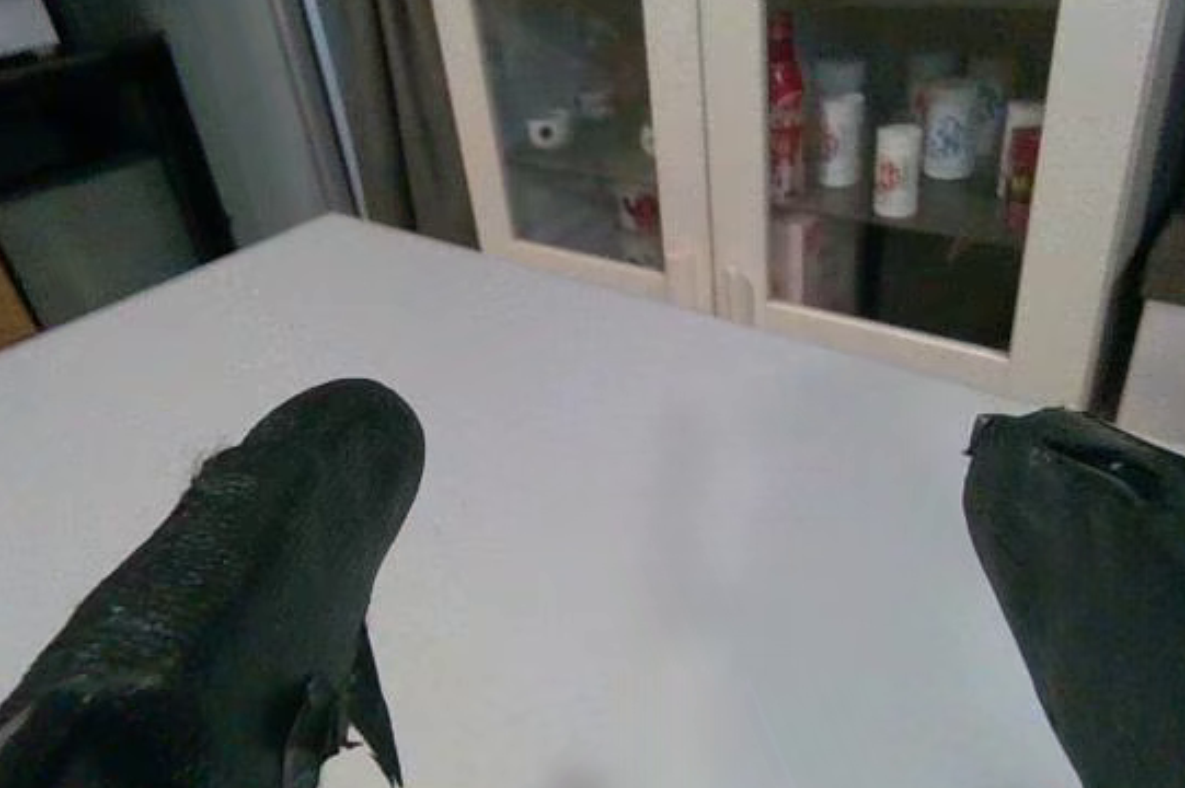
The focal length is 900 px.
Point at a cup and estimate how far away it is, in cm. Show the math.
Location: (899, 141)
Edge pixels: (894, 218), (900, 124)
Size in pixels = √((900 − 894)² + (218 − 124)²) = 94 px
Physical size ≈ 8.4 cm
Distance = focal length × physical size ÷ size in pixels = 900 × 8.4 ÷ 94 = 80.4 cm
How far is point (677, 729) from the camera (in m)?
0.232
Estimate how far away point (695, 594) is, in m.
0.272
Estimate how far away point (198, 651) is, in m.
0.060
